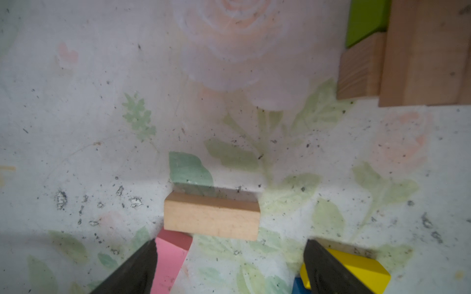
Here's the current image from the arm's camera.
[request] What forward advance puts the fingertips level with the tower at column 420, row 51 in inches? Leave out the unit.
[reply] 0.9
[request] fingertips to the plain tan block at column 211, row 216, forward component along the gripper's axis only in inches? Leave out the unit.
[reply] 1.3
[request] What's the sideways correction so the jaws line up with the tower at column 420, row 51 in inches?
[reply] right: 3.4
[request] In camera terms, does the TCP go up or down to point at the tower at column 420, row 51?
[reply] up
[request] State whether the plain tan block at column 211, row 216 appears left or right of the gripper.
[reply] left
